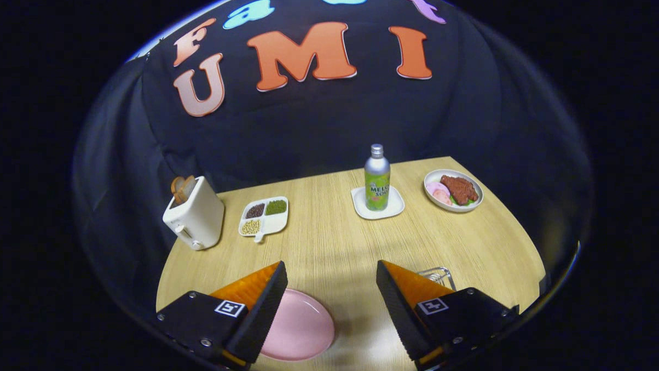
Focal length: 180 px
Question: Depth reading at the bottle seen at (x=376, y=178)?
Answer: 378 mm.

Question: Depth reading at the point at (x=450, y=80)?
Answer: 460 mm.

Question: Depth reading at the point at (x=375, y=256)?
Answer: 337 mm.

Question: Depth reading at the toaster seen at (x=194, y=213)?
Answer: 363 mm.

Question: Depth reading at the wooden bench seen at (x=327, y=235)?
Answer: 413 mm.

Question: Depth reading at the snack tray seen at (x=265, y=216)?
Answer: 491 mm.

